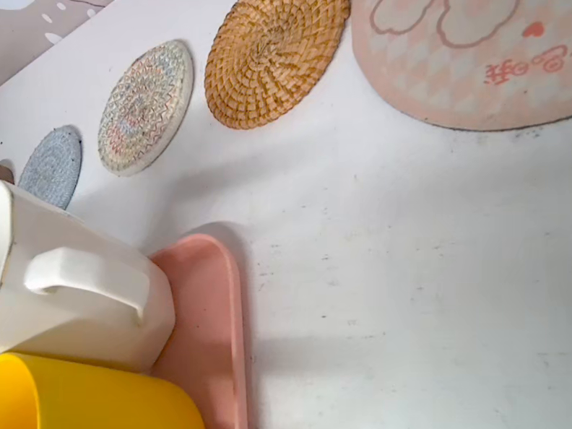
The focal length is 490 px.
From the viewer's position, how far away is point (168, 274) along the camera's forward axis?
0.969ft

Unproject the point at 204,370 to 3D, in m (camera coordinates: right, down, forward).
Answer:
(-0.045, 0.080, 0.253)

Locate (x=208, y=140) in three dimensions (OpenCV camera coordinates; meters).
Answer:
(-0.053, -0.044, 0.327)

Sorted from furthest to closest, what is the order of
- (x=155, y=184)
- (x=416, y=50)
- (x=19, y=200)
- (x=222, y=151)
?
1. (x=155, y=184)
2. (x=222, y=151)
3. (x=416, y=50)
4. (x=19, y=200)

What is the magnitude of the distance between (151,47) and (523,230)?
1.075ft

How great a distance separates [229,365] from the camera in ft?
0.804

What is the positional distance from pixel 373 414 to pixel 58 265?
14.0cm

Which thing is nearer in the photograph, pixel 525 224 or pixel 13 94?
pixel 525 224

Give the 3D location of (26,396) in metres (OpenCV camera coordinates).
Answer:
(-0.120, 0.078, 0.207)

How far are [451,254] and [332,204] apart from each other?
66 mm

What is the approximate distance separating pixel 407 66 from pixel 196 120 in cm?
15.1

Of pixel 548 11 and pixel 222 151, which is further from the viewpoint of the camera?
pixel 222 151

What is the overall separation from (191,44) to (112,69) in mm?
107

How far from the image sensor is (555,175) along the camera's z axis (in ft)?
0.638

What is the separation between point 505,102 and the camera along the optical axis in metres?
0.214

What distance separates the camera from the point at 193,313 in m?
0.274

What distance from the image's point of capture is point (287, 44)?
305mm

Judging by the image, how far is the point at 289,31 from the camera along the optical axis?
1.008 feet

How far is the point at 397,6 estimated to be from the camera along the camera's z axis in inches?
10.50

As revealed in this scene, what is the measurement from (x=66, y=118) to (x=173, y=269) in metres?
0.257

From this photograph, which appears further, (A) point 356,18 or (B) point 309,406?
(A) point 356,18

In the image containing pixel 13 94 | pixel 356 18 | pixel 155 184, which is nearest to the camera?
pixel 356 18

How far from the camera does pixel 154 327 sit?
255 mm
